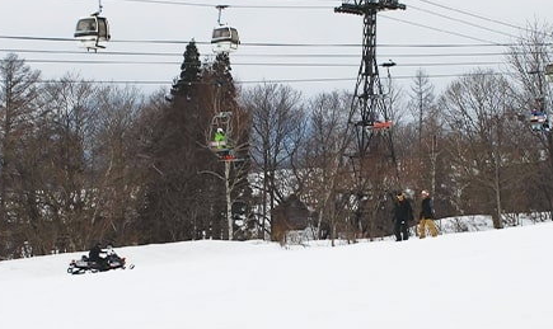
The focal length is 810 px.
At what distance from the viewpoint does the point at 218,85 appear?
54.2m

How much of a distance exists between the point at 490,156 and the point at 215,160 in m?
18.4

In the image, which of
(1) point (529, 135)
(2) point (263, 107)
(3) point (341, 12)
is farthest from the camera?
(2) point (263, 107)

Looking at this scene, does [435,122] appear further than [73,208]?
Yes

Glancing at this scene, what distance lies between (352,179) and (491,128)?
19.7m

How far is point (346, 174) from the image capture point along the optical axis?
145 feet

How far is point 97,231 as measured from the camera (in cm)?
4781

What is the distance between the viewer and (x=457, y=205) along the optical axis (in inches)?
2364

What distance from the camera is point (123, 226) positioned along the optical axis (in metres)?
52.7

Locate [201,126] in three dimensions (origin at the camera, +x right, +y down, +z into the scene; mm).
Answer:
(-5176, -2620, 56537)

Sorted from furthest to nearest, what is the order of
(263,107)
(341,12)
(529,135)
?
(263,107), (529,135), (341,12)

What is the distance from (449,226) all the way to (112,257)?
33740 mm

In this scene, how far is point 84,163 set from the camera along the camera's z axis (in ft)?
162

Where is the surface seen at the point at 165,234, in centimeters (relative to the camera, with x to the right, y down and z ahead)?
(-779, 494, 5718)

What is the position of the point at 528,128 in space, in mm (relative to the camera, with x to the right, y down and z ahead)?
(17220, -2433, 55353)

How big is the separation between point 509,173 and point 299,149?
2160cm

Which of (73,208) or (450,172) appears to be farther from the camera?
(450,172)

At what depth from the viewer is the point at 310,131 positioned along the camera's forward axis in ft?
254

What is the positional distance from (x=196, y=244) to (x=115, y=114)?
30.2m

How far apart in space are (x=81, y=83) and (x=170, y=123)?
8.43 metres

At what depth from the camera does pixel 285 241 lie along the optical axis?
39708 millimetres

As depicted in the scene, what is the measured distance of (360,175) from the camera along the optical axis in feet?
145

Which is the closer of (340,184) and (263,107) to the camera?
(340,184)
